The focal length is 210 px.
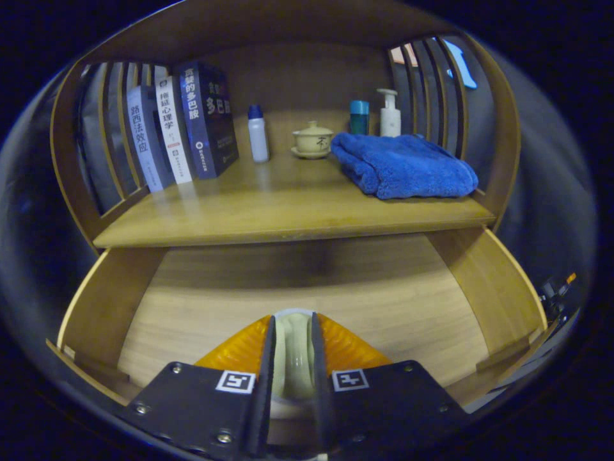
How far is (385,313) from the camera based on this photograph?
22.7 cm

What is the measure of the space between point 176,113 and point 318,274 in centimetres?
38.3

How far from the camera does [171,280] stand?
0.274m

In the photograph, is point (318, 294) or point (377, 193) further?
point (318, 294)

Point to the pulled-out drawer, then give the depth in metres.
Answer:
[304, 301], 0.250 metres

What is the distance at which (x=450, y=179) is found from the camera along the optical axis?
203 mm

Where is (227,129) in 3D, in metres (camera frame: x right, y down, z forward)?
(-0.164, -0.250, 0.373)

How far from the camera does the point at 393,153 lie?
218 millimetres

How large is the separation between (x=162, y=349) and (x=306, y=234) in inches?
9.58

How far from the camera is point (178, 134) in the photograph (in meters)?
0.272

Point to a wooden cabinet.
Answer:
(291, 57)

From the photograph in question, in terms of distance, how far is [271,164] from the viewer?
374mm

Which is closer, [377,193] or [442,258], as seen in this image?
[377,193]

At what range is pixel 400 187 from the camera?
7.95 inches

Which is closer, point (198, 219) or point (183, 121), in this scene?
point (198, 219)

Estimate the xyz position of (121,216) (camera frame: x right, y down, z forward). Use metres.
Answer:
(-0.290, -0.031, 0.231)

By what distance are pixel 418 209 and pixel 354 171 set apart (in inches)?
3.76

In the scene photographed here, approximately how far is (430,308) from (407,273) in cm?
7.2

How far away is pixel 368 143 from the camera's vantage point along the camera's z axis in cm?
25.6

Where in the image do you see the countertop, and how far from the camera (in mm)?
(279, 205), 220 mm
